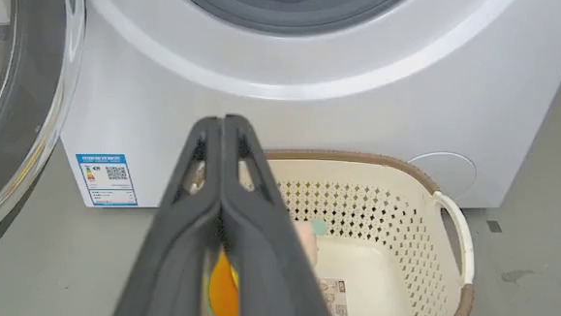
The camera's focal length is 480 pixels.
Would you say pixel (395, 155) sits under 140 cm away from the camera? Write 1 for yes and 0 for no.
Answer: 1
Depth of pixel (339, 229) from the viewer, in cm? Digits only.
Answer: 68.4
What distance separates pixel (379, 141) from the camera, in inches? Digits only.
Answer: 24.0
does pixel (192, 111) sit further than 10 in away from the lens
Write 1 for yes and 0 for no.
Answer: 1
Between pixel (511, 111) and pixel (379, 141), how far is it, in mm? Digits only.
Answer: 156
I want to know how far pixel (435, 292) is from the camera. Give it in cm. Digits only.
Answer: 55.6
